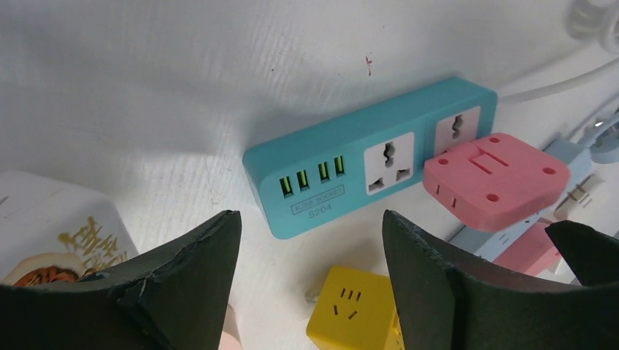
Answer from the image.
<question>After applying np.flipud to the image, which would appear lower, the light blue power strip at [486, 244] or the pink plug at [495, 180]?</question>
<answer>the pink plug</answer>
<question>If they were exactly equal in size, which would fill less of the frame: the pink plug at [495, 180] or the light blue power strip at [486, 244]?</question>
<answer>the light blue power strip</answer>
<question>Which wording, closer to or farther from, turns 'the pink plug at [495, 180] is ___ the lens than the light blue power strip at [486, 244]' into a correct statement?</question>
<answer>closer to</answer>
